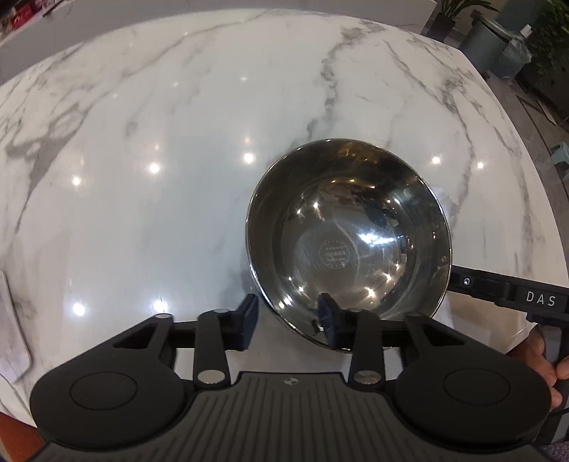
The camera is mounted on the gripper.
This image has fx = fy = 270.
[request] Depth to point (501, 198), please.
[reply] Approximately 10.5 in.
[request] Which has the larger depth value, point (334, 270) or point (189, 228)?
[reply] That's point (189, 228).
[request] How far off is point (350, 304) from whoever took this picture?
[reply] Somewhere near 6.8 in.
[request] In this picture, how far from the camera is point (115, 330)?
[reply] 6.3 in, roughly.
